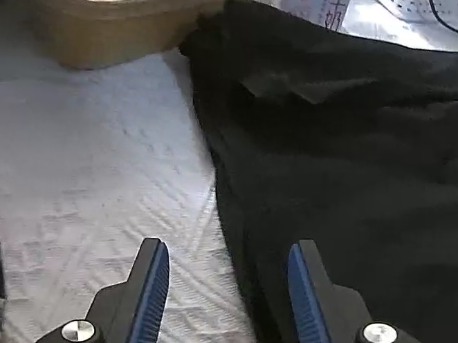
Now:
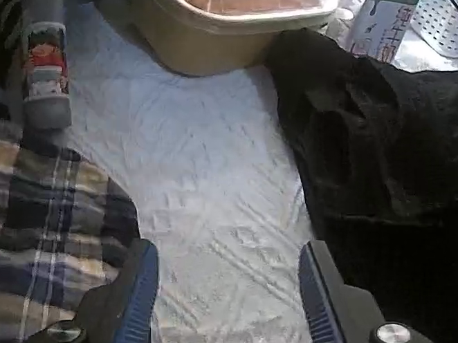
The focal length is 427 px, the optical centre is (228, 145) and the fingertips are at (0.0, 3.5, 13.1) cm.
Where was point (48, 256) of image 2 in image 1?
out of view
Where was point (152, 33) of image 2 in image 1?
[41, 24]
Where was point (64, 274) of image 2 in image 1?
out of view
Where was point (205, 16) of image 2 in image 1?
[84, 0]
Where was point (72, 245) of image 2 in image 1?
out of view
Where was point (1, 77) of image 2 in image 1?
out of view
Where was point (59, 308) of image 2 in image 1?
out of view
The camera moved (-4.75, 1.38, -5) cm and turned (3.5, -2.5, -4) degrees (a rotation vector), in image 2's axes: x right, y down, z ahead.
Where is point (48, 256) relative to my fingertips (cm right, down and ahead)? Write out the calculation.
In image 1: out of view, so can't triangulate
Estimated depth ≈ 15.9 cm
Right of the camera ≈ -7.4 cm
Down from the camera ≈ 4.5 cm
From the fingertips = (right, down, depth) − fingertips = (-7.4, 4.5, 15.9) − (0.0, 3.5, 13.1) = (-7.4, 1.0, 2.8) cm
Between the fingers? no
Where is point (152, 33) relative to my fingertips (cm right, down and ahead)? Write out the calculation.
In image 1: (41, 24)
Lens distortion: too large to triangulate
Estimated depth ≈ 30.3 cm
Right of the camera ≈ -5.6 cm
Down from the camera ≈ -8.3 cm
From the fingertips = (right, down, depth) − fingertips = (-5.6, -8.3, 30.3) − (0.0, 3.5, 13.1) = (-5.6, -11.8, 17.2) cm
Between the fingers? no
